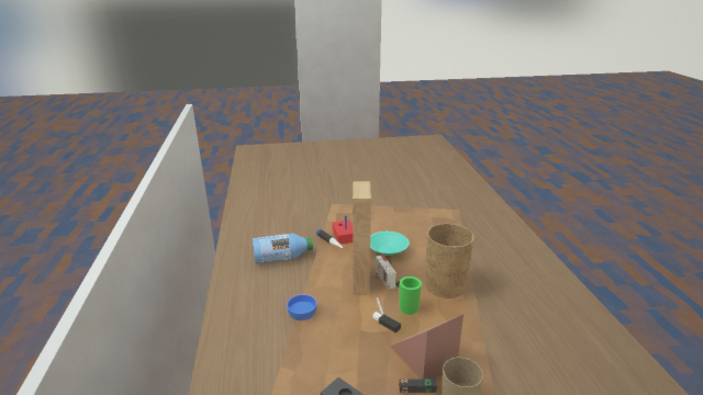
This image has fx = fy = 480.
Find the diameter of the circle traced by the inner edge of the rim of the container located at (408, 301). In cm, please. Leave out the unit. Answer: 3.2
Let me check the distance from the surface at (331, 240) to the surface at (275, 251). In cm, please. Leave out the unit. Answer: 14.7
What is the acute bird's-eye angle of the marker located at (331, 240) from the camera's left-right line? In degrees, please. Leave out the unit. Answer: 50
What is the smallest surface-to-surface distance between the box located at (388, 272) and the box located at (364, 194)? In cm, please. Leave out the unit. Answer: 1.6
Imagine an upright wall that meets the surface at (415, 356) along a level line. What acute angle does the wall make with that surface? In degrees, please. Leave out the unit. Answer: 0
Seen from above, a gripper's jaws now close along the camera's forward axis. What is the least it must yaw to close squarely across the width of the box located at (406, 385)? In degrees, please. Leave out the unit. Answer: 0
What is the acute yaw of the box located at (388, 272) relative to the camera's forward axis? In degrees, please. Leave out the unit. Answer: 18
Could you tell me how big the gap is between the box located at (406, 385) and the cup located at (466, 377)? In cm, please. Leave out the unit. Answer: 0.8
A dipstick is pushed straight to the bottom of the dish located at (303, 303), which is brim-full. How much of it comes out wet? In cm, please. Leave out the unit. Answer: 1.5
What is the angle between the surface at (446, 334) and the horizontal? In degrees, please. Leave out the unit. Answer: 90
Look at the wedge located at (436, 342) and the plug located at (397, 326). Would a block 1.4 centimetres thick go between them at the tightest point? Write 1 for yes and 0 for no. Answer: 1
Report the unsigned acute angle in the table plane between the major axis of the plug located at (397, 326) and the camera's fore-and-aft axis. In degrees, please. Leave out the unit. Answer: 49
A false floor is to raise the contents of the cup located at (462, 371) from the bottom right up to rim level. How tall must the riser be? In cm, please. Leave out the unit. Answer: 5.1
